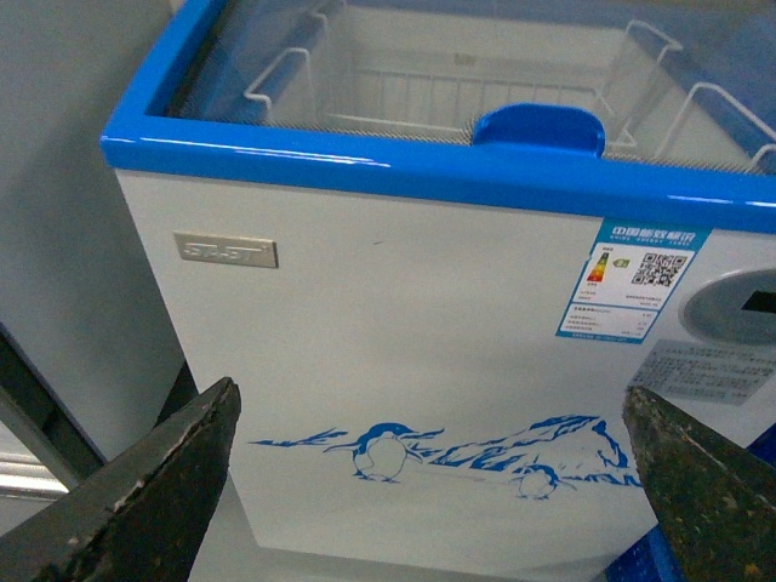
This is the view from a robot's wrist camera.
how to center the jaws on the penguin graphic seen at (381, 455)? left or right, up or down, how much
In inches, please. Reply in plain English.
For a straight-on approach to the penguin graphic seen at (381, 455), shift the end effector 0.6in left and 12.9in down.
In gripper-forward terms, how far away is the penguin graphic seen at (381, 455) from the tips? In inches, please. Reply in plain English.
In the gripper's forward direction, the gap from the tips to the penguin graphic seen at (381, 455) measures 11.0in.
